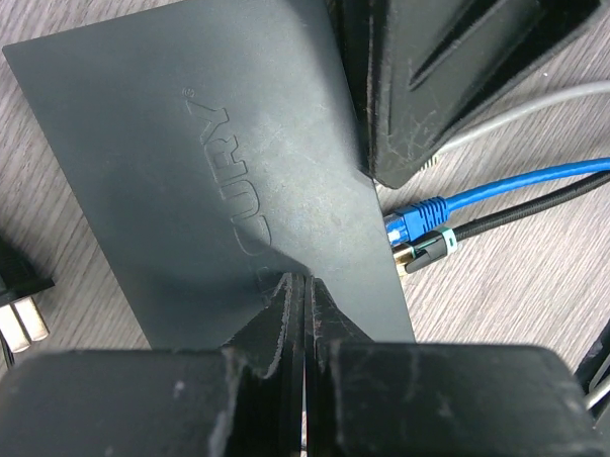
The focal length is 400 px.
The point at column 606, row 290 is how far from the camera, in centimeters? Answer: 22.9
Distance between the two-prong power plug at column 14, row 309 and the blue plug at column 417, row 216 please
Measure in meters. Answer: 0.162
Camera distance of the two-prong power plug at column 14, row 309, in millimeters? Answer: 149
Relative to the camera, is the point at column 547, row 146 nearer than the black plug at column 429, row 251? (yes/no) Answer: No
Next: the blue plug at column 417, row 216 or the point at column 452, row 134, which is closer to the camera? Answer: point at column 452, row 134
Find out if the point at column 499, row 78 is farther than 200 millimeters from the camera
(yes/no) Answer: No
